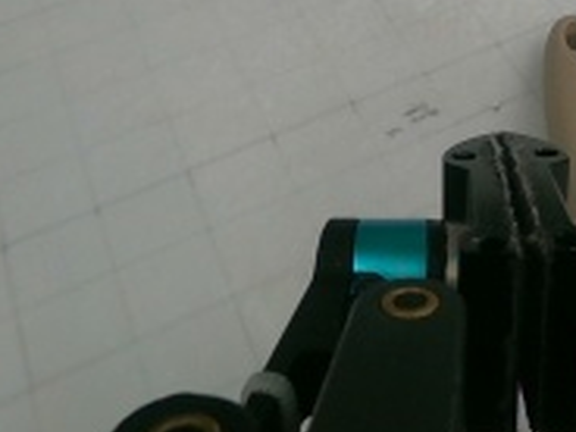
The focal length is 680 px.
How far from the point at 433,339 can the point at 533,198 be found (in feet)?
0.090

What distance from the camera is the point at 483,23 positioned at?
0.637 feet

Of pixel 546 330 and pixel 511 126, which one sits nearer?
pixel 546 330

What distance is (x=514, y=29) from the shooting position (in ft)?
0.626

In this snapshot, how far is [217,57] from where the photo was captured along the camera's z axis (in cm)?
20.6

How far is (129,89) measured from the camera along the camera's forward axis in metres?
0.207

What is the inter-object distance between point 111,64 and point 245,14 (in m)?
0.042

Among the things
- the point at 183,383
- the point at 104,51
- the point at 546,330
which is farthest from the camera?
the point at 104,51

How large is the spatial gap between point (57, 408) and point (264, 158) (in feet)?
0.246

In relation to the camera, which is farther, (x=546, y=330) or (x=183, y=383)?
(x=183, y=383)

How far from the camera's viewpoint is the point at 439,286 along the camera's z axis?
6.8cm

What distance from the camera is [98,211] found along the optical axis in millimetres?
188

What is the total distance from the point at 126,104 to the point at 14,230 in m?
0.044

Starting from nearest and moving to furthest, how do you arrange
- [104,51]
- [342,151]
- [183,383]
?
[183,383]
[342,151]
[104,51]

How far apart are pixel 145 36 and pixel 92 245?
2.75 inches

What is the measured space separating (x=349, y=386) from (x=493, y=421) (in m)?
0.026

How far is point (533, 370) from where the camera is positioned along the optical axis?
7.3cm

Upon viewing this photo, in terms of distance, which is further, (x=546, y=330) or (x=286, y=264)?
(x=286, y=264)

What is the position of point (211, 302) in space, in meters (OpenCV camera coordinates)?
(-0.017, 0.020, 0.170)

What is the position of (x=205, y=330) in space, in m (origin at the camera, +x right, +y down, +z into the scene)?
(-0.018, 0.026, 0.167)

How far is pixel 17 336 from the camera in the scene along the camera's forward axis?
176 millimetres

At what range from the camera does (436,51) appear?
0.192 meters

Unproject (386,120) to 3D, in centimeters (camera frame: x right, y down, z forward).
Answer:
(2.7, -2.6, 18.4)
